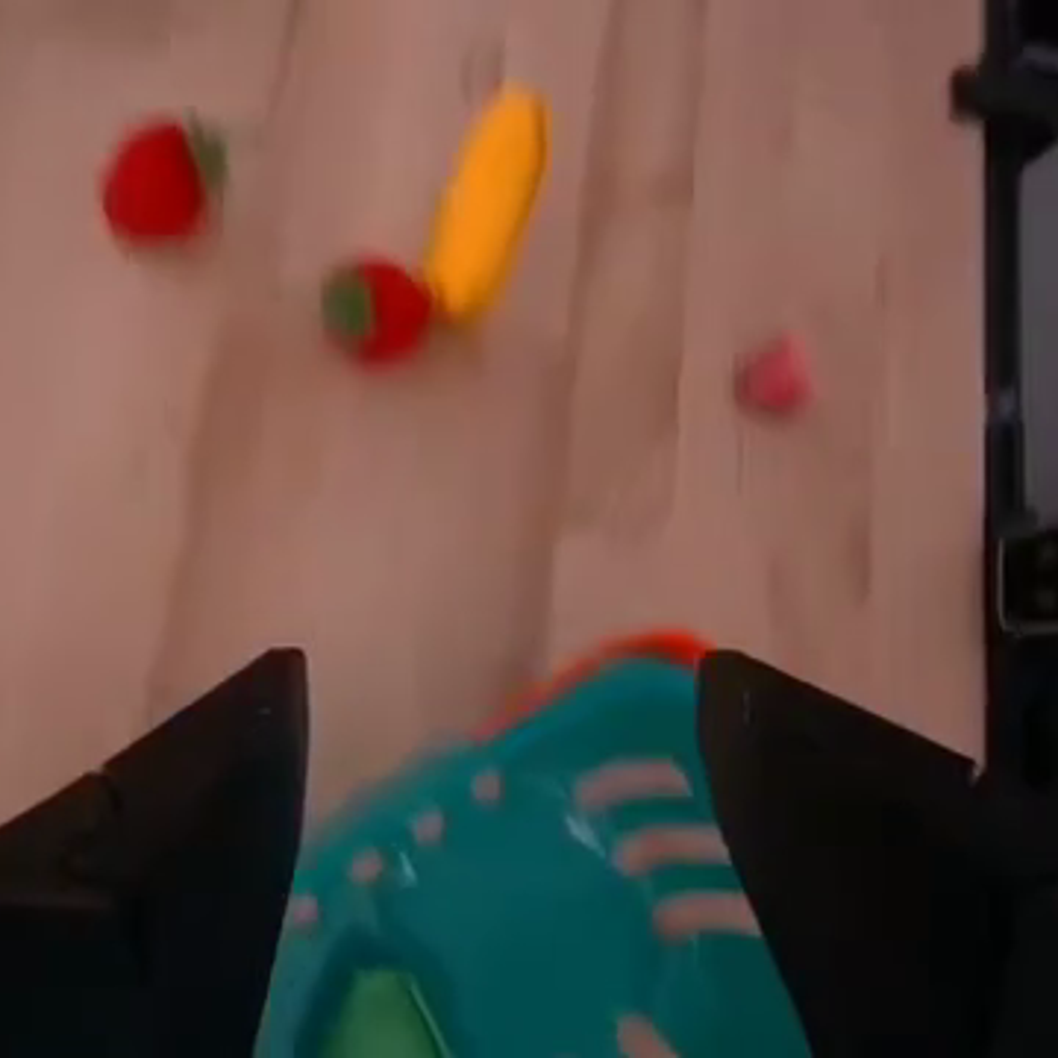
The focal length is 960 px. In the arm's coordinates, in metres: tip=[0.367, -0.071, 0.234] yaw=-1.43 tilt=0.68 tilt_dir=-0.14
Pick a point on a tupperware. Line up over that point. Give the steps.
Tupperware: at (606, 841)
Going straight down, the gripper lands at: (297, 789)
Error right in the image ≈ 0.112 m
Error up in the image ≈ -0.018 m
Image right, in the arm's axes = (cos(yaw), sin(yaw)) = (cos(-1.43), sin(-1.43)) = (0.140, -0.990)
Image up, in the arm's axes = (-sin(yaw), cos(yaw)) = (0.990, 0.140)
Move = error right × image right + error up × image up = 0.112 × (0.140, -0.990) + (-0.018) × (0.990, 0.140) = (-0.002, -0.113) m
New position = tip + move = (0.367, -0.071) + (-0.002, -0.113) = (0.365, -0.184) m
Length of the move = √((-0.002)² + (-0.113)²) = 0.113 m
Lined up already (within 0.02 m)? 0.113 ≥ 0.02, so no
